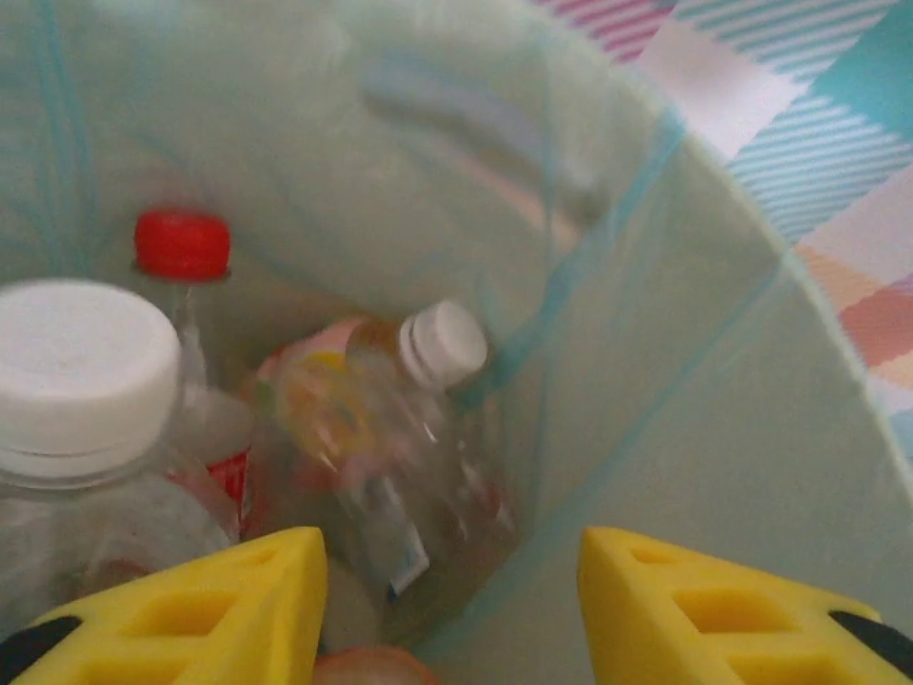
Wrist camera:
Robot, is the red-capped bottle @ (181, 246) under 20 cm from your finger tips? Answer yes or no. yes
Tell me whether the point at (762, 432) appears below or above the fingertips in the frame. above
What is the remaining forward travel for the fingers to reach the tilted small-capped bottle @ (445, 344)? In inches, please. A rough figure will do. 5
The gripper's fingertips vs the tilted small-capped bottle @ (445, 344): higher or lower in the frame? lower
